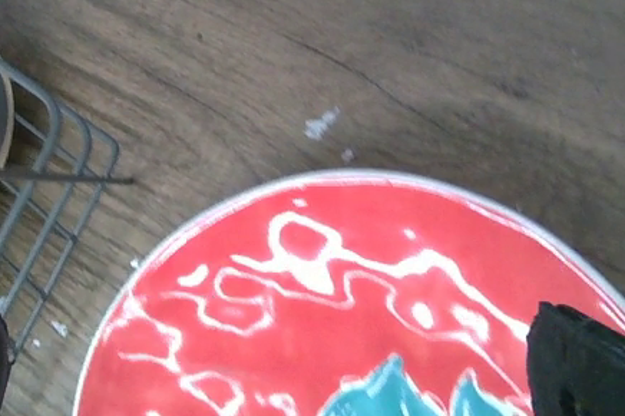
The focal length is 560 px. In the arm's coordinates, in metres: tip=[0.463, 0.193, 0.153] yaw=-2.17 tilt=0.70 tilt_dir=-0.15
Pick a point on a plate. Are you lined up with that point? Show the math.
Plate: at (328, 327)
Going straight down, the gripper lands at: (373, 285)
Gap right in the image ~ -0.017 m
Gap up in the image ~ -0.016 m
Image right, in the arm's axes = (cos(yaw), sin(yaw)) = (cos(-2.17), sin(-2.17)) = (-0.564, -0.826)
Image up, in the arm's axes = (-sin(yaw), cos(yaw)) = (0.826, -0.564)
Move = gap right * image right + gap up * image up = -0.017 * (-0.564, -0.826) + (-0.016) * (0.826, -0.564) = (-0.004, 0.023) m
Goal = tip + move = (0.463, 0.193) + (-0.004, 0.023) = (0.459, 0.216) m
Length of the move = sqrt((-0.004)**2 + 0.023**2) = 0.023 m
Lined up (within 0.02 m)? 0.023 >= 0.02, so no
